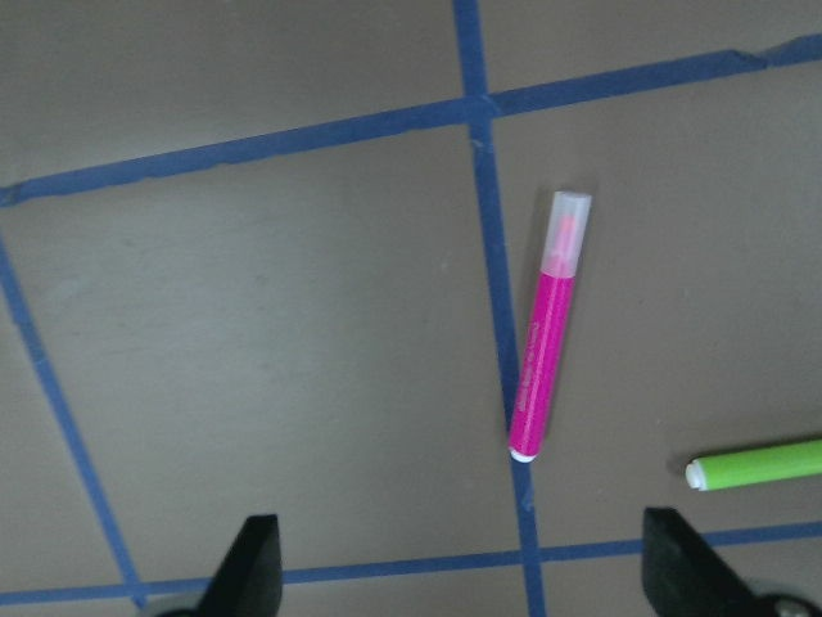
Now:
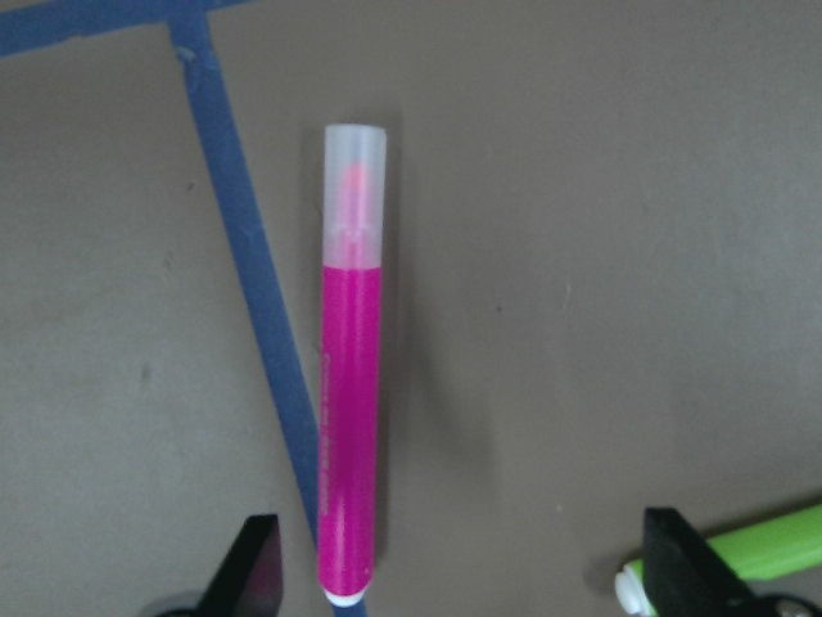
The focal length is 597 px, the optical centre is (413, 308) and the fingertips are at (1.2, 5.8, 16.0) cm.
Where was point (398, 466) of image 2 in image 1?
[565, 389]
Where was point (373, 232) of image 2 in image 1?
[574, 256]
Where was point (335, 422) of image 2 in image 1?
[535, 360]
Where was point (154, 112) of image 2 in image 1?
[452, 176]
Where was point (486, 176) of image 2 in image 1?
[646, 224]
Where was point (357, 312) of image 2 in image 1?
[557, 301]
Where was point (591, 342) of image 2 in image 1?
[695, 326]
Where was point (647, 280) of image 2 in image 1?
[738, 292]
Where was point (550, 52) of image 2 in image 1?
[699, 149]
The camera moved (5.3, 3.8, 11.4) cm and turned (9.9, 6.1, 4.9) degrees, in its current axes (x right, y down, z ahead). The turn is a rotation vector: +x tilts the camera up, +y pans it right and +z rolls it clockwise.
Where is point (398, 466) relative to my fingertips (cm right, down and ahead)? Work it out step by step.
Same point in image 1: (565, 389)
Lens distortion: small
Corrected for the turn = (565, 389) rotated by (-9.9, -6.1, -4.9) degrees = (514, 484)
Disparity in x = 514 − 398 = 116 px
Pixels from centre = 514 − 413 = 101 px
Depth = (focal length × move right − pixels from centre × move ahead) ÷ disparity = (597 × 5.3 − 101 × 11.4) ÷ 116 = (3164.1 − 1151.4) ÷ 116 = 2012.7 ÷ 116 = 17.4 cm
Right of the camera = (x − centre x) × depth ÷ focal length = (398 − 413) × 17.4 ÷ 597 = -0.4 cm
Down from the camera = (y − centre y) × depth ÷ focal length = (466 − 308) × 17.4 ÷ 597 = 4.6 cm
Offset = (right, down, depth) − fingertips = (-0.4, 4.6, 17.4) − (1.2, 5.8, 16.0) = (-1.6, -1.2, 1.4) cm
Would closing now pinch that exact spot? maybe
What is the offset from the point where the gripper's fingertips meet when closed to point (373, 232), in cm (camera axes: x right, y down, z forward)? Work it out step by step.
Same point in image 1: (574, 256)
Lens distortion: small
Corrected for the turn = (574, 256) rotated by (-9.9, -6.1, -4.9) degrees = (507, 349)
Disparity in x = 507 − 373 = 134 px
Pixels from centre = 507 − 413 = 94 px
Depth = (focal length × move right − pixels from centre × move ahead) ÷ disparity = (597 × 5.3 − 94 × 11.4) ÷ 134 = (3164.1 − 1071.6) ÷ 134 = 2092.5 ÷ 134 = 15.6 cm
Right of the camera = (x − centre x) × depth ÷ focal length = (373 − 413) × 15.6 ÷ 597 = -1.0 cm
Down from the camera = (y − centre y) × depth ÷ focal length = (232 − 308) × 15.6 ÷ 597 = -2.0 cm
Offset = (right, down, depth) − fingertips = (-1.0, -2.0, 15.6) − (1.2, 5.8, 16.0) = (-2.2, -7.8, -0.4) cm
Would closing now pinch that exact spot? no
